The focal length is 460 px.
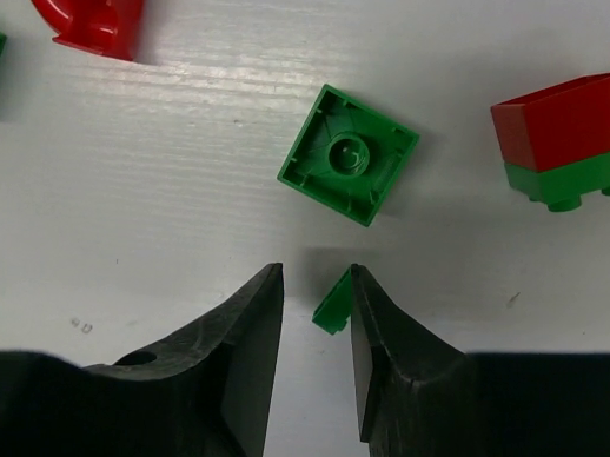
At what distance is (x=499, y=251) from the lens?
0.523 ft

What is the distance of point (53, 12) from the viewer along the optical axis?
0.15 meters

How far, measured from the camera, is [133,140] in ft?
0.54

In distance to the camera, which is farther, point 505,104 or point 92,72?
point 92,72

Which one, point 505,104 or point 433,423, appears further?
point 505,104

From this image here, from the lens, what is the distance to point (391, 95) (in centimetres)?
15.1

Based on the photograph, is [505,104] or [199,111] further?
[199,111]

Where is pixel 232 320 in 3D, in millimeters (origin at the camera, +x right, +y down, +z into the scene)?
(-15, 19, 98)

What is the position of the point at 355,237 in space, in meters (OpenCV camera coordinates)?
(0.018, 0.003, 0.164)

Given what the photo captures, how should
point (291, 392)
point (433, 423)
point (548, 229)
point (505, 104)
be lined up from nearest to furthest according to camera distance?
point (433, 423)
point (505, 104)
point (548, 229)
point (291, 392)

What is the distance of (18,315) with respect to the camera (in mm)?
187

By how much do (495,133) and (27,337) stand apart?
0.19 metres

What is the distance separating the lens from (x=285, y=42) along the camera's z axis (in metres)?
0.15

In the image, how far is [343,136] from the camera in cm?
13.4

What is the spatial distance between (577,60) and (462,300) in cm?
8.9

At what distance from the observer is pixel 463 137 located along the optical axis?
15.1 centimetres

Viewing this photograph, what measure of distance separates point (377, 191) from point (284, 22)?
0.207 feet

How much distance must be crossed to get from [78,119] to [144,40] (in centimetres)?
3.7

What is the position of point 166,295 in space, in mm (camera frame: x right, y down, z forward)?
(-52, 25, 178)

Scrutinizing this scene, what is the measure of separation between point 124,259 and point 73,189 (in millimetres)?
31

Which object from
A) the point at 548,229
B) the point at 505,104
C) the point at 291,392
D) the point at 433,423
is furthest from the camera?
the point at 291,392

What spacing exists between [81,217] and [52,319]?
0.147ft

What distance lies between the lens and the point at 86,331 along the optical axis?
0.18 m
